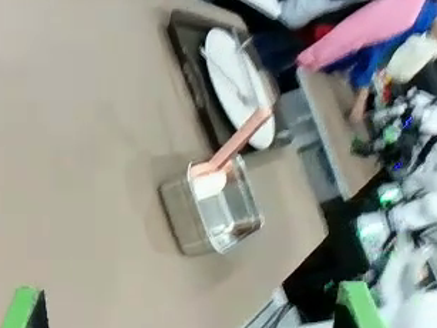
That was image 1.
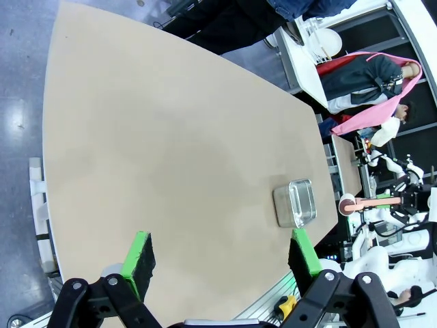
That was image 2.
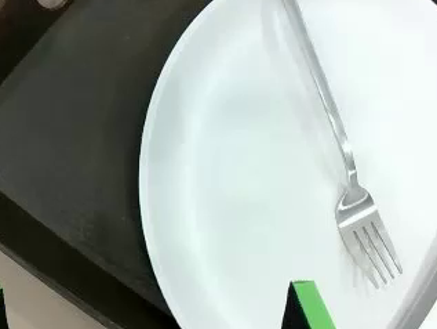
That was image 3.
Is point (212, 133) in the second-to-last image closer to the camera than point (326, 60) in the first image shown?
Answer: yes
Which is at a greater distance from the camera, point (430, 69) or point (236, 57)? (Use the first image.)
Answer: point (430, 69)
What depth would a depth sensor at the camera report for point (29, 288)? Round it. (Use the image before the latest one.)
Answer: 0.8 meters
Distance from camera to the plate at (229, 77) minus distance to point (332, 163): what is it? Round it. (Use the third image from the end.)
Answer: -1.1 meters
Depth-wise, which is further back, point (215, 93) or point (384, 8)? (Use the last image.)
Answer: point (384, 8)
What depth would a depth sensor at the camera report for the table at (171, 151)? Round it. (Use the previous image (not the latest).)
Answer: 0.4 meters
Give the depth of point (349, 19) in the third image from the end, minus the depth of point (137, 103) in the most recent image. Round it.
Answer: 1.8 meters
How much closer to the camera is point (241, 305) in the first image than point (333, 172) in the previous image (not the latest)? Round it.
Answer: 1.2 meters
